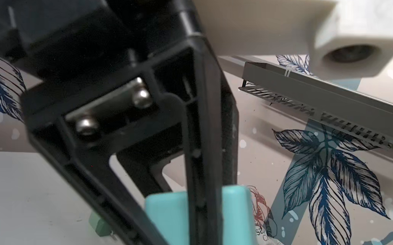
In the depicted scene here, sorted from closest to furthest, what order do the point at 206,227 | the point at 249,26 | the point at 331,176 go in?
the point at 206,227
the point at 249,26
the point at 331,176

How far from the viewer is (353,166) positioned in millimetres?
569

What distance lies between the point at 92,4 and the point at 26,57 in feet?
0.09

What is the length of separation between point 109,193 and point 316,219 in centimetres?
64.2

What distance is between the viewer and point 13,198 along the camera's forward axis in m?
0.50

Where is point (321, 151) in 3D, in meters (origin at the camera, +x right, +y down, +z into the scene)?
(0.320, 0.069, 0.617)

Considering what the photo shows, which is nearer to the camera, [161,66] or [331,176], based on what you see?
[161,66]

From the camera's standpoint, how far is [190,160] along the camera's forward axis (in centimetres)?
8.3

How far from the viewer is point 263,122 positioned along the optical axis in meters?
0.72

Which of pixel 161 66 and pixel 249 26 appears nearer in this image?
pixel 161 66

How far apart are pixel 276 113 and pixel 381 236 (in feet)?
1.24

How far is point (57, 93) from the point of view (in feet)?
0.30

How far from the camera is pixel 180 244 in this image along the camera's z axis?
3.64 inches

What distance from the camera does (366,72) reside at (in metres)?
0.11

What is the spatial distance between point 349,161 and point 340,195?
0.08 metres

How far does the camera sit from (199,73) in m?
0.08

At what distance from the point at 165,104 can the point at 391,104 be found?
1.896 feet

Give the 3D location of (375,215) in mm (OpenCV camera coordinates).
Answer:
(409, 201, 526)

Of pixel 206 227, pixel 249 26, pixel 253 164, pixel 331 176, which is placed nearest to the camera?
pixel 206 227

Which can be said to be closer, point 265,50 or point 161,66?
point 161,66

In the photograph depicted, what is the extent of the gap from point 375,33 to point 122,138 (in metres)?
0.10

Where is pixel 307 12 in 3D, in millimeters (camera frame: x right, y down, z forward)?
(42, -38, 94)

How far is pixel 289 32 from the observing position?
0.10 metres
